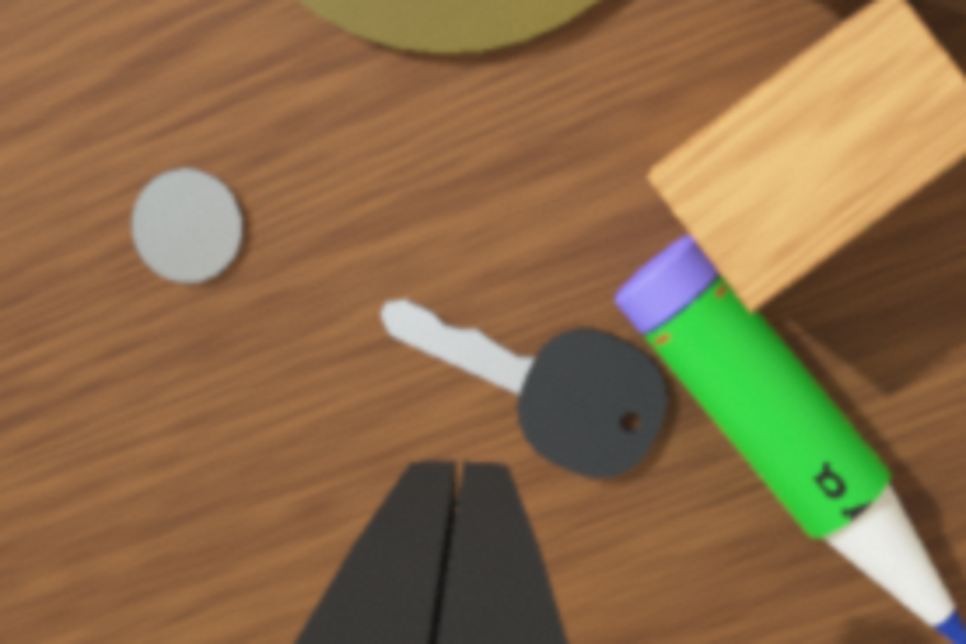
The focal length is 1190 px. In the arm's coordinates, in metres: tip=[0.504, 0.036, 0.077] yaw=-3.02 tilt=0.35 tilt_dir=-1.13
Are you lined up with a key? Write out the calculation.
Key: pixel (558, 386)
Spot straight below the gripper: (530, 362)
Error right in the image ≈ 0.005 m
Error up in the image ≈ -0.005 m
Image right, in the arm's axes = (cos(yaw), sin(yaw)) = (cos(-3.02), sin(-3.02)) = (-0.993, -0.121)
Image up, in the arm's axes = (-sin(yaw), cos(yaw)) = (0.121, -0.993)
Move = error right × image right + error up × image up = 0.005 × (-0.993, -0.121) + (-0.005) × (0.121, -0.993) = (-0.006, 0.004) m
Goal = tip + move = (0.504, 0.036) + (-0.006, 0.004) = (0.498, 0.040) m
Distance to move = √((-0.006)² + 0.004²) = 0.007 m
Lined up (within 0.02 m)? 0.007 < 0.02, so yes
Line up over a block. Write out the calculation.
Block: pixel (824, 148)
Spot straight below the gripper: (530, 362)
Error right in the image ≈ 0.049 m
Error up in the image ≈ 0.042 m
Image right, in the arm's axes = (cos(yaw), sin(yaw)) = (cos(-3.02), sin(-3.02)) = (-0.993, -0.121)
Image up, in the arm's axes = (-sin(yaw), cos(yaw)) = (0.121, -0.993)
Move = error right × image right + error up × image up = 0.049 × (-0.993, -0.121) + 0.042 × (0.121, -0.993) = (-0.044, -0.048) m
Goal = tip + move = (0.504, 0.036) + (-0.044, -0.048) = (0.460, -0.012) m
Distance to move = √((-0.044)² + (-0.048)²) = 0.065 m
Lined up before the move (within 0.02 m)? 0.065 ≥ 0.02, so no
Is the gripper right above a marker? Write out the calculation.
Marker: pixel (785, 425)
Spot straight below the gripper: (530, 362)
Error right in the image ≈ 0.046 m
Error up in the image ≈ -0.006 m
Image right, in the arm's axes = (cos(yaw), sin(yaw)) = (cos(-3.02), sin(-3.02)) = (-0.993, -0.121)
Image up, in the arm's axes = (-sin(yaw), cos(yaw)) = (0.121, -0.993)
Move = error right × image right + error up × image up = 0.046 × (-0.993, -0.121) + (-0.006) × (0.121, -0.993) = (-0.046, 0.000) m
Goal = tip + move = (0.504, 0.036) + (-0.046, 0.000) = (0.458, 0.036) m
Distance to move = √((-0.046)² + 0.000²) = 0.046 m
Lined up (within 0.02 m)? 0.046 ≥ 0.02, so no
